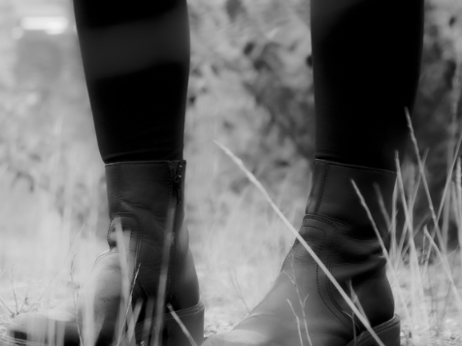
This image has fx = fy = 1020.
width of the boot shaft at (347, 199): 0.10 m
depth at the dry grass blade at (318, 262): 1.13 m
